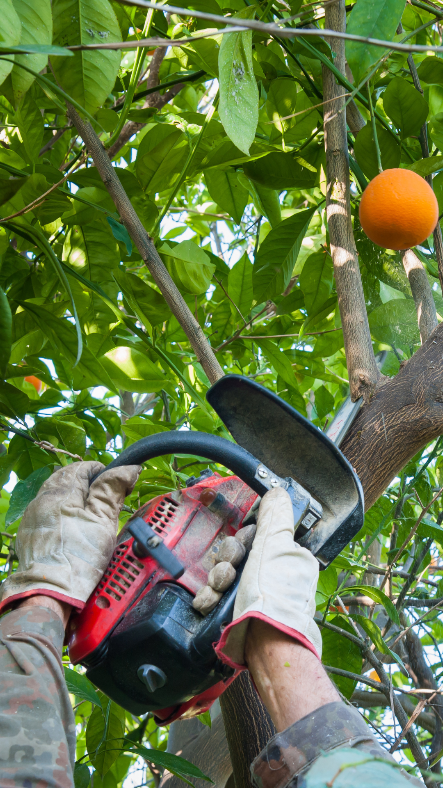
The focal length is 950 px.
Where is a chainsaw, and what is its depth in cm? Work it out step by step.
Pixel: (188, 543)
Edges: (107, 694), (299, 413)
Apparent span = √((299 − 107)² + (694 − 413)²) = 340 px
True span ≈ 33.6 cm
Depth = focal length × true span ÷ apparent span = 950 × 33.6 ÷ 340 = 93.9 cm
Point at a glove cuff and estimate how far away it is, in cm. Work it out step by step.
Pixel: (240, 633)
Edges: (215, 645), (318, 630)
Apparent span = √((318 − 215)² + (645 − 630)²) = 104 px
True span ≈ 9.2 cm
Depth = focal length × true span ÷ apparent span = 950 × 9.2 ÷ 104 = 84.0 cm
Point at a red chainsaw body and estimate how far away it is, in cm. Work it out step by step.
Pixel: (145, 572)
Edges: (69, 645), (240, 480)
Apparent span = √((240 − 69)² + (645 − 480)²) = 238 px
True span ≈ 23.7 cm
Depth = focal length × true span ÷ apparent span = 950 × 23.7 ÷ 238 = 94.6 cm
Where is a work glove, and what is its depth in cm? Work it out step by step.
Pixel: (274, 583)
Edges: (243, 665), (287, 493)
Apparent span = √((287 − 243)² + (665 − 493)²) = 178 px
True span ≈ 15.9 cm
Depth = focal length × true span ÷ apparent span = 950 × 15.9 ÷ 178 = 84.9 cm
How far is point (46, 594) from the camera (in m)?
0.895
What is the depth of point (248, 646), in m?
0.851
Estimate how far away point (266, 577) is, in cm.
84.7
